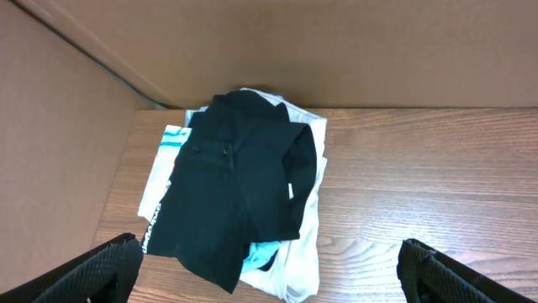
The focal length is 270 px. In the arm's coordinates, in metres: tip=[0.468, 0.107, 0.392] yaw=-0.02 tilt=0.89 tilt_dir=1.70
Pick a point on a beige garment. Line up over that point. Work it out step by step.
Beige garment: pixel (299, 257)
Where the gripper would land: (310, 269)
Offset right in the picture ≈ -0.015 m
Offset up in the picture ≈ 0.018 m
Picture right, in the arm's axes = (cos(yaw), sin(yaw)) = (cos(-0.02), sin(-0.02)) = (1.000, -0.020)
Picture up, in the arm's axes = (-sin(yaw), cos(yaw)) = (0.020, 1.000)
Move = offset right × picture right + offset up × picture up = -0.015 × (1.000, -0.020) + 0.018 × (0.020, 1.000) = (-0.015, 0.018) m
Target = tip + move = (0.468, 0.107) + (-0.015, 0.018) = (0.453, 0.125) m
Distance to move = √((-0.015)² + 0.018²) = 0.023 m
Lined up to begin with (within 0.02 m)? 0.023 ≥ 0.02, so no
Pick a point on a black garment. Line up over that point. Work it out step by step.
Black garment: pixel (235, 194)
Where the gripper would land: (310, 269)
Offset right in the picture ≈ -0.080 m
Offset up in the picture ≈ 0.083 m
Picture right, in the arm's axes = (cos(yaw), sin(yaw)) = (cos(-0.02), sin(-0.02)) = (1.000, -0.020)
Picture up, in the arm's axes = (-sin(yaw), cos(yaw)) = (0.020, 1.000)
Move = offset right × picture right + offset up × picture up = -0.080 × (1.000, -0.020) + 0.083 × (0.020, 1.000) = (-0.078, 0.085) m
Target = tip + move = (0.468, 0.107) + (-0.078, 0.085) = (0.390, 0.192) m
Distance to move = √((-0.078)² + 0.085²) = 0.115 m
Lined up to begin with (within 0.02 m)? 0.115 ≥ 0.02, so no
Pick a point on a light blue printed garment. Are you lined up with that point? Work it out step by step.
Light blue printed garment: pixel (172, 139)
Where the gripper would land: (310, 269)
Offset right in the picture ≈ -0.208 m
Offset up in the picture ≈ 0.194 m
Picture right, in the arm's axes = (cos(yaw), sin(yaw)) = (cos(-0.02), sin(-0.02)) = (1.000, -0.020)
Picture up, in the arm's axes = (-sin(yaw), cos(yaw)) = (0.020, 1.000)
Move = offset right × picture right + offset up × picture up = -0.208 × (1.000, -0.020) + 0.194 × (0.020, 1.000) = (-0.204, 0.198) m
Target = tip + move = (0.468, 0.107) + (-0.204, 0.198) = (0.264, 0.305) m
Distance to move = √((-0.204)² + 0.198²) = 0.284 m
Lined up (within 0.02 m)? 0.284 ≥ 0.02, so no
